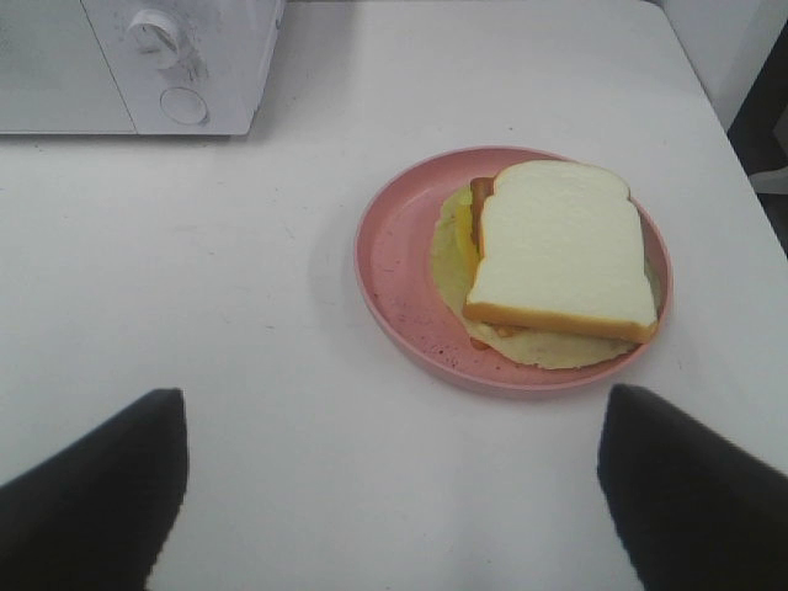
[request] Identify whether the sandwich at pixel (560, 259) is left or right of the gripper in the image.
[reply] right
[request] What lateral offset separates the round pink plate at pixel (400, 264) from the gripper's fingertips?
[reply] 12 mm to the right
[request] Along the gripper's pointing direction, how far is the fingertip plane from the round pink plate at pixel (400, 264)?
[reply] about 315 mm
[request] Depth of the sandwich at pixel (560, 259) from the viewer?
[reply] about 383 mm
